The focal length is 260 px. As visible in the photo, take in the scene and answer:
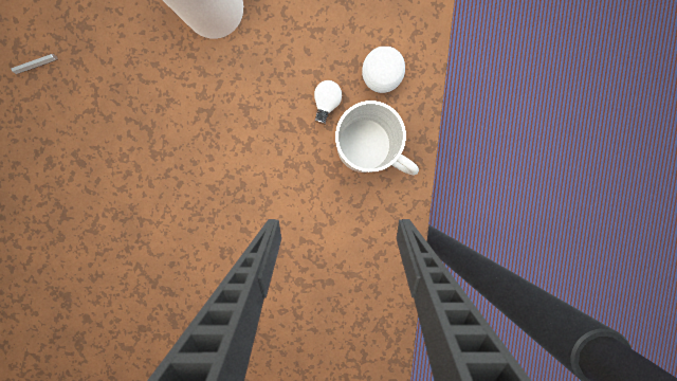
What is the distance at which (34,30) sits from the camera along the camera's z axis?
381 millimetres

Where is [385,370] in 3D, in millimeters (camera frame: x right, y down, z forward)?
(73, 280, 406)

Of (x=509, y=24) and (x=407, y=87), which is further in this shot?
(x=509, y=24)

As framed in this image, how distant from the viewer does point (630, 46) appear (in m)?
1.206

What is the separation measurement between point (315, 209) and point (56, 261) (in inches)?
16.05

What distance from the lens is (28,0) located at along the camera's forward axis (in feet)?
1.242

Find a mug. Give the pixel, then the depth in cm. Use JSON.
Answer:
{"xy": [372, 139], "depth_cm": 38.0}

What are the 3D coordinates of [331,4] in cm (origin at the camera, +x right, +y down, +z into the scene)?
(-1.0, -26.6, 37.4)

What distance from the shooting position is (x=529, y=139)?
1237mm

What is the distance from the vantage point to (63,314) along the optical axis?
1.334 ft

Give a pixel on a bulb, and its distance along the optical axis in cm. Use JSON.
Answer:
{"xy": [326, 100], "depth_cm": 34.8}

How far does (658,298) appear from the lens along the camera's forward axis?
1276 millimetres

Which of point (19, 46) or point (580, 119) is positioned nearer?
point (19, 46)

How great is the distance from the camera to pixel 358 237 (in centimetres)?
39.4

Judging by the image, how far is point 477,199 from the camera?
1258 mm

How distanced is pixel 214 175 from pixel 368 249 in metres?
0.257

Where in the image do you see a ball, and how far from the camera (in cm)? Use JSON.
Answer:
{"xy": [383, 69], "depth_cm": 32.5}

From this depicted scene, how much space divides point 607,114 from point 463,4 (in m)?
0.849

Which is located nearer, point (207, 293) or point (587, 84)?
point (207, 293)

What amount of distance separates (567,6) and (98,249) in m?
1.875
